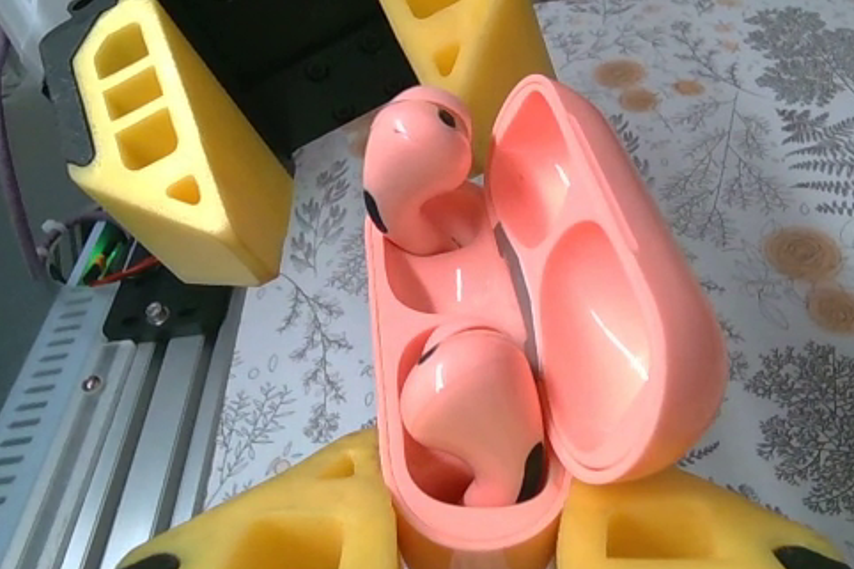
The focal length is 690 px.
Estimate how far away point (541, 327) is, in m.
0.084
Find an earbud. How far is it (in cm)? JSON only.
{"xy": [470, 396], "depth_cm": 7.1}
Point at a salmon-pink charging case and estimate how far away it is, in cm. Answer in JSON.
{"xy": [573, 266], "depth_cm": 8.2}
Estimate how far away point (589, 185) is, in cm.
7.9
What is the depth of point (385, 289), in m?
0.096
